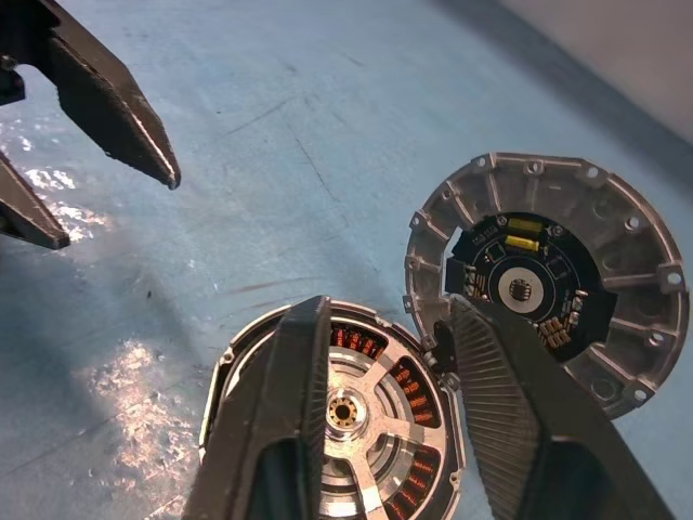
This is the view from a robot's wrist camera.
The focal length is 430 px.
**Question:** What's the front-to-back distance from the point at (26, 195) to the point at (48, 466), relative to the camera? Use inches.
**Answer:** 1.6

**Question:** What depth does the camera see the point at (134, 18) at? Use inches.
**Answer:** 12.2

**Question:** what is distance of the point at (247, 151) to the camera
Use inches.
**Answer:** 10.4

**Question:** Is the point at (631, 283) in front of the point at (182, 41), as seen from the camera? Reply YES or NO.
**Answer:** YES.

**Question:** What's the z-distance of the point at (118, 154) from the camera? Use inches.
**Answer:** 5.2

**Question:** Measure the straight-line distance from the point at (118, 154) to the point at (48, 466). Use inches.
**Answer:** 4.3

